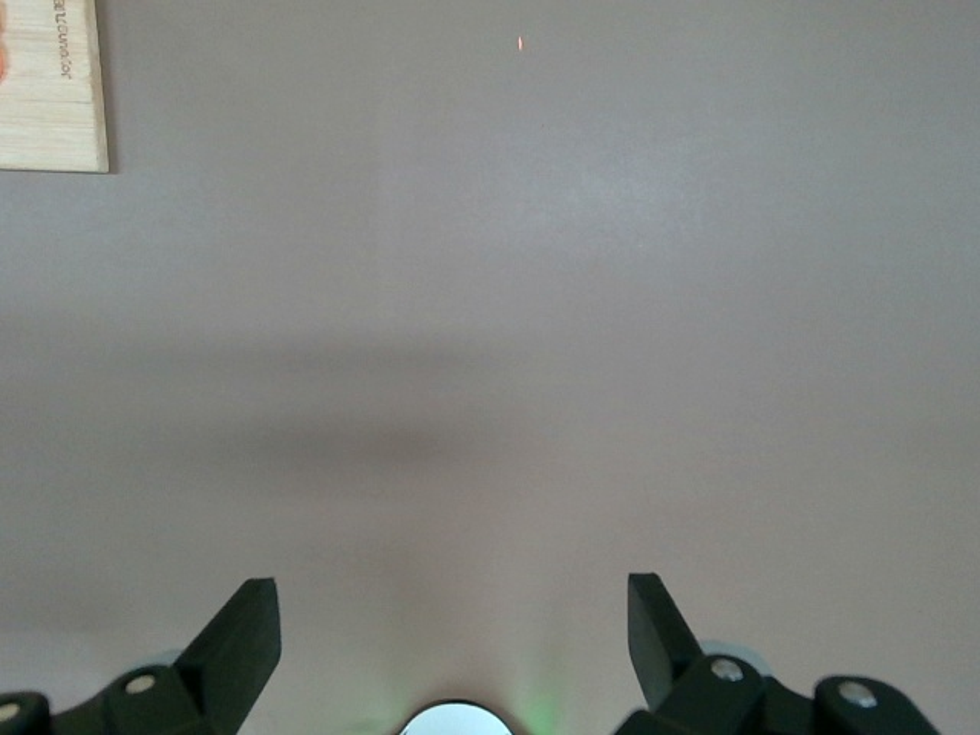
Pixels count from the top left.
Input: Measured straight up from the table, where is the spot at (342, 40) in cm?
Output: ~0.0 cm.
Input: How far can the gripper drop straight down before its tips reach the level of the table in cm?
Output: ~48.0 cm.
